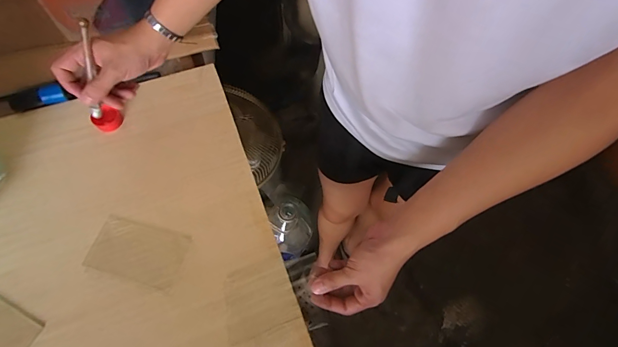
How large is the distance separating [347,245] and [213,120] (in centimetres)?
71.5

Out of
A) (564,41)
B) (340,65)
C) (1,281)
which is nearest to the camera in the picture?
(564,41)

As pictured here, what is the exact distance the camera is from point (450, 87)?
0.289 m

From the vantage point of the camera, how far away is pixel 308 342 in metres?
0.426

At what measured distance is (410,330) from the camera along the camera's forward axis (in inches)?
44.46

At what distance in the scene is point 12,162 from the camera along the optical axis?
20.27 inches

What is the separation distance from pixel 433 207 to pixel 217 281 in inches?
11.16

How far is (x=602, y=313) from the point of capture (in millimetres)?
1103

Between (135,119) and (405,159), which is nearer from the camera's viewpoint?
(405,159)

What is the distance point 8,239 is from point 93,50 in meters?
0.272

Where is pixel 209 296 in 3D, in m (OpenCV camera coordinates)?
(-0.125, 0.155, 0.449)

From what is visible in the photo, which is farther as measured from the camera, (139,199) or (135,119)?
(135,119)

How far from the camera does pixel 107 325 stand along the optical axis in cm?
43.2

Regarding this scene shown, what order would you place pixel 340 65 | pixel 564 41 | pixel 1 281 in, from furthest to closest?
pixel 1 281 → pixel 340 65 → pixel 564 41

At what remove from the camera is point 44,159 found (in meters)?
0.526

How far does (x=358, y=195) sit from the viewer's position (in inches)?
29.78

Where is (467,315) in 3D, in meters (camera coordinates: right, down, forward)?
(0.512, 0.455, 1.123)

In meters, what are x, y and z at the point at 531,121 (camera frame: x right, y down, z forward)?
(0.207, -0.049, 0.318)

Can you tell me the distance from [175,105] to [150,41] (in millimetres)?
135

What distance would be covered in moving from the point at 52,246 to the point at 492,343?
117.7cm

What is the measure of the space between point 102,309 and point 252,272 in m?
0.185

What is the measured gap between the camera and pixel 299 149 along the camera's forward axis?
1375 millimetres

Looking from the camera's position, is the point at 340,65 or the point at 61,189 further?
the point at 61,189
